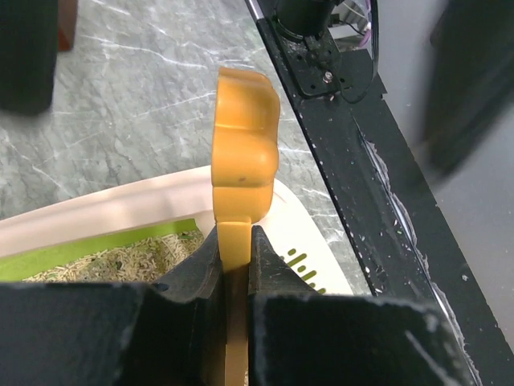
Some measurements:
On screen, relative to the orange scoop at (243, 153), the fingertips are lower.
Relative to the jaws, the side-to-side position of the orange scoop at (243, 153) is 0.003 m to the right.
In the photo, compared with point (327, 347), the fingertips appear higher.
